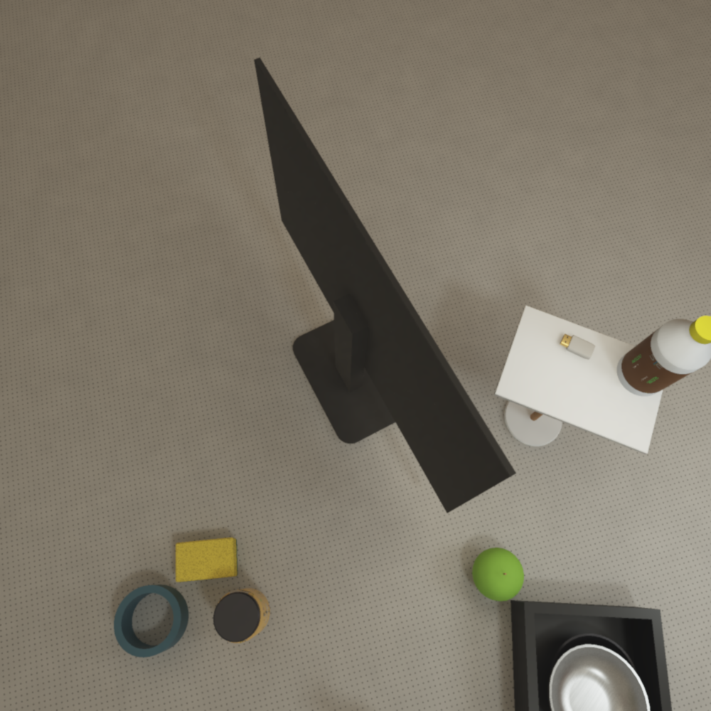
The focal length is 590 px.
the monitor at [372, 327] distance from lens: 78.7 centimeters.
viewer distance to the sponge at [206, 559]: 91.7 centimeters.
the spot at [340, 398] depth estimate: 104.0 centimeters.
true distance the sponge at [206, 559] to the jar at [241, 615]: 12.5 centimeters.
